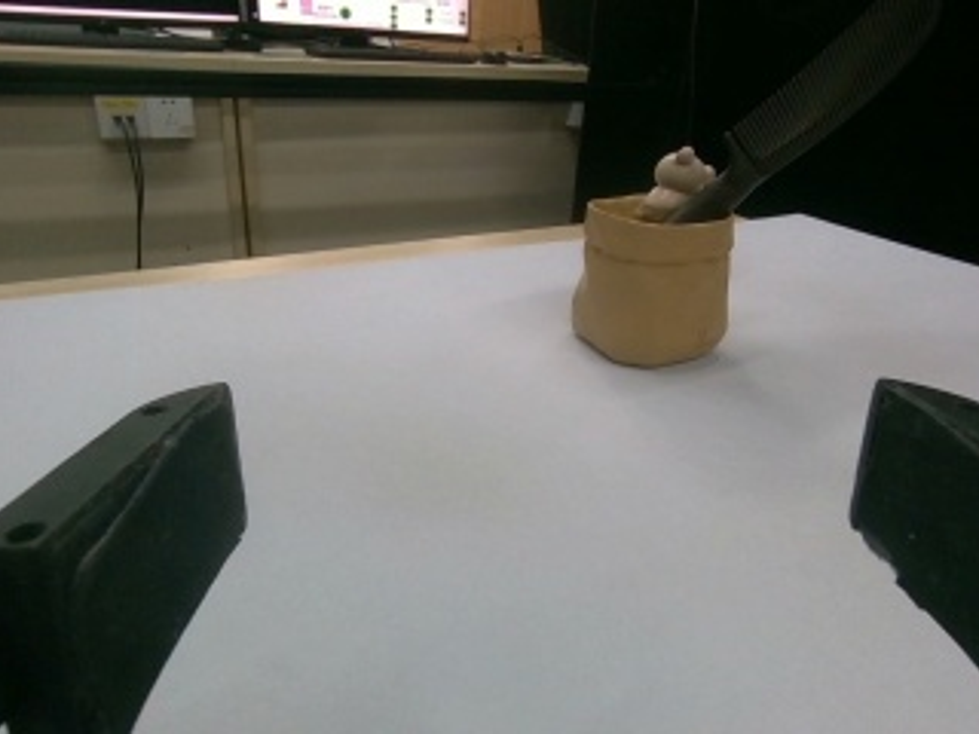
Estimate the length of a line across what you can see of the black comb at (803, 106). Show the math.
Actual size ≈ 2.9 cm
Opposite edges: (786, 87), (827, 133)
Size in pixels = √((827 - 786)² + (133 - 87)²) = 62 px
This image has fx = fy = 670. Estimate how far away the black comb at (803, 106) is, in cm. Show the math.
Depth = focal length × actual size / size in pixels = 670 × 2.9 / 62 = 31.3 cm
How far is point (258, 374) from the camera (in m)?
0.321
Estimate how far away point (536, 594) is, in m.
0.208
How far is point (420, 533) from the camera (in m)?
0.229
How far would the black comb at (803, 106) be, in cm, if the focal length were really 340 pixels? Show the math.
Depth = focal length × actual size / size in pixels = 340 × 2.9 / 62 = 15.9 cm
